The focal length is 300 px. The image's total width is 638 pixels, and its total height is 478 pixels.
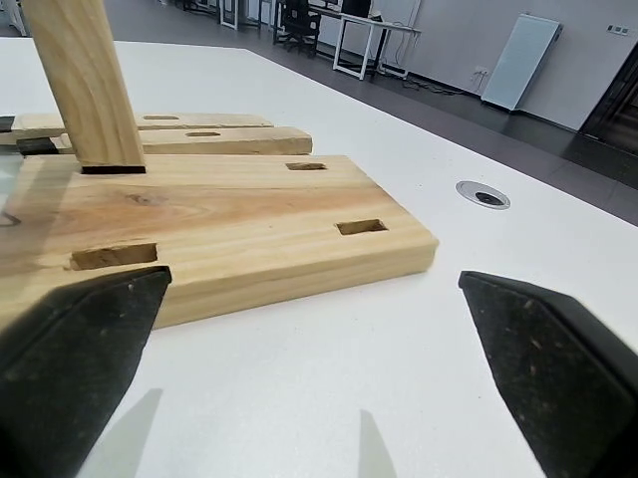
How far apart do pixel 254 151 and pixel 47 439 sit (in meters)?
0.225

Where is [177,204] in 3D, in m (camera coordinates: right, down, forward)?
(-0.074, -0.028, 0.161)

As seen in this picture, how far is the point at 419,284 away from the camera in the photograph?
181mm

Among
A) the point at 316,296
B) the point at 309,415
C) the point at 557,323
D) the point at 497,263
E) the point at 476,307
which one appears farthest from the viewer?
the point at 497,263

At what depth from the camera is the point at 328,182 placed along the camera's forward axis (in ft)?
0.677

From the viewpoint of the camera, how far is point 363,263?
161 millimetres

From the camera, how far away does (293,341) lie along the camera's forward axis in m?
0.141

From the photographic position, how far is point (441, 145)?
373mm

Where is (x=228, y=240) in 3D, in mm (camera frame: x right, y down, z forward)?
(-44, -8, 148)

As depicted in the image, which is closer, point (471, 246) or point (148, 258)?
point (148, 258)

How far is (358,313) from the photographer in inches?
6.23

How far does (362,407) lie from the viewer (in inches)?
4.90

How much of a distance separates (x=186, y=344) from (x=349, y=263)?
0.085m

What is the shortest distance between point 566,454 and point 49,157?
25.7 cm

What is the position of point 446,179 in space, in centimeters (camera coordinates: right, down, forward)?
(12.9, -7.7, 30.4)

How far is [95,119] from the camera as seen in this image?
0.519 ft

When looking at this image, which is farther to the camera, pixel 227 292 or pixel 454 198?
pixel 454 198

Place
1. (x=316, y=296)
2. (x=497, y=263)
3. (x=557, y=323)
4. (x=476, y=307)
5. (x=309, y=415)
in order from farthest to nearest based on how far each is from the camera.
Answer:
(x=497, y=263) > (x=316, y=296) > (x=309, y=415) > (x=476, y=307) > (x=557, y=323)

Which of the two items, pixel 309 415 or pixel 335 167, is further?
pixel 335 167

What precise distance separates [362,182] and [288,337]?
12.5cm

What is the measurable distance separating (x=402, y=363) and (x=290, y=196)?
0.113 m

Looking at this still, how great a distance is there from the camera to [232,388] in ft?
0.403

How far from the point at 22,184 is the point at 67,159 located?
30 mm
